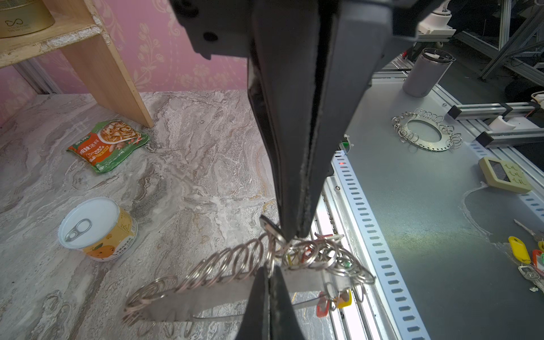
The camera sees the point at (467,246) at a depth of 33.9 cm.
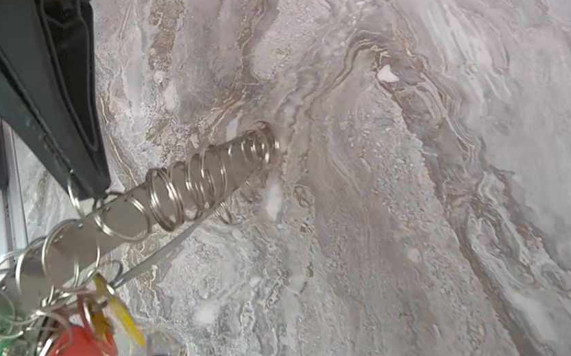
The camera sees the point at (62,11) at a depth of 15.7 cm.
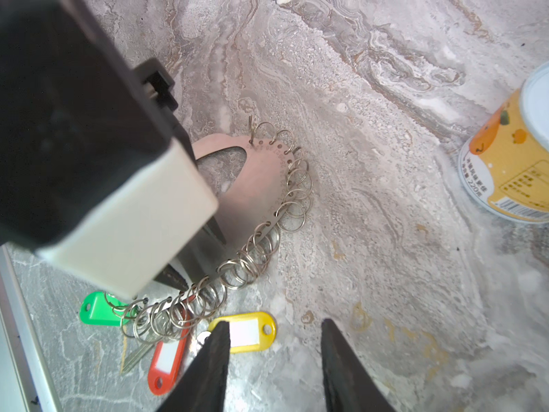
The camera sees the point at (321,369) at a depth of 14.9 cm.
